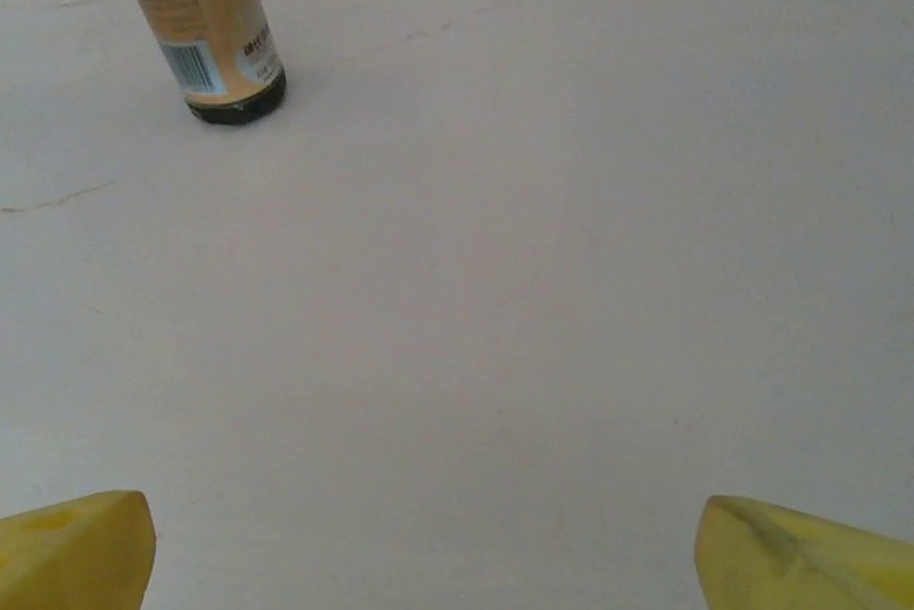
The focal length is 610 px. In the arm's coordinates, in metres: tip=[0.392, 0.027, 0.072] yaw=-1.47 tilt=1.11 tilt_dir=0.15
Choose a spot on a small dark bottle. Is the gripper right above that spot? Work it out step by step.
Small dark bottle: at (212, 30)
Going straight down, the gripper lands at: (451, 602)
Error right in the picture ~ -0.081 m
Error up in the picture ~ 0.188 m
Picture right, in the arm's axes = (cos(yaw), sin(yaw)) = (cos(-1.47), sin(-1.47)) = (0.101, -0.995)
Picture up, in the arm's axes = (-sin(yaw), cos(yaw)) = (0.995, 0.101)
Move = error right * picture right + error up * picture up = -0.081 * (0.101, -0.995) + 0.188 * (0.995, 0.101) = (0.179, 0.100) m
Goal = tip + move = (0.392, 0.027) + (0.179, 0.100) = (0.571, 0.127) m
Distance to move = sqrt(0.179**2 + 0.100**2) = 0.205 m
Lined up (within 0.02 m)? 0.205 >= 0.02, so no
